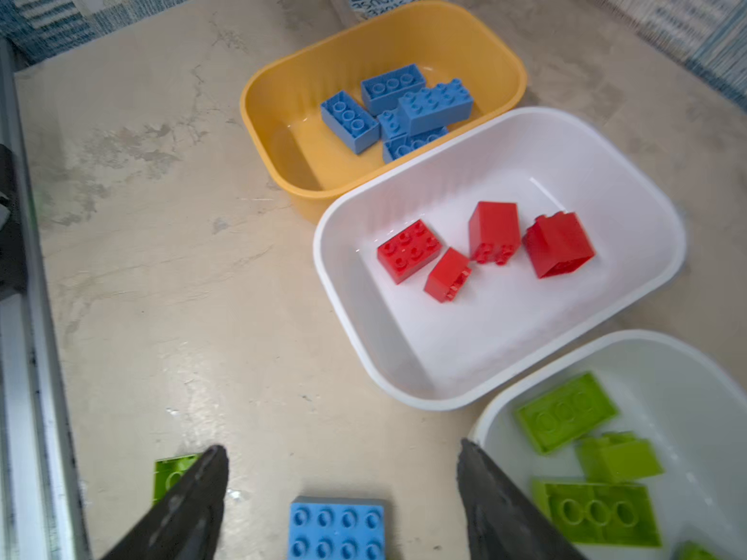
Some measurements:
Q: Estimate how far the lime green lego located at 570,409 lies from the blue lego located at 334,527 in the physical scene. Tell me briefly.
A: ~182mm
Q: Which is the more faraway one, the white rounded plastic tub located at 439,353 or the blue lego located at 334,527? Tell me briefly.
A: The white rounded plastic tub, by depth.
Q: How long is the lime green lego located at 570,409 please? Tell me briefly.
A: I'd say 64mm.
